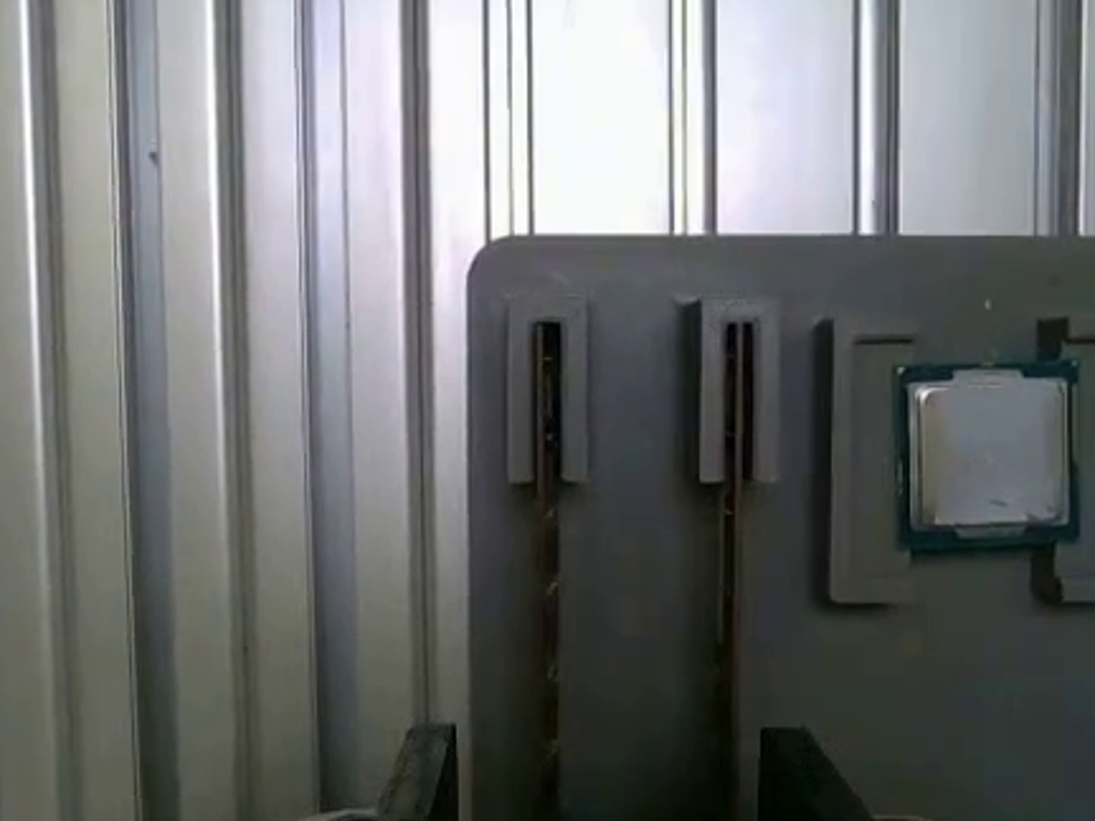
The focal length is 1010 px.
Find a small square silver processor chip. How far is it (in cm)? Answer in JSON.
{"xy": [984, 426], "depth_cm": 19.6}
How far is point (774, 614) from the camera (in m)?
0.209
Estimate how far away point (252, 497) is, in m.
0.216
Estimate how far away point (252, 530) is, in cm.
21.6
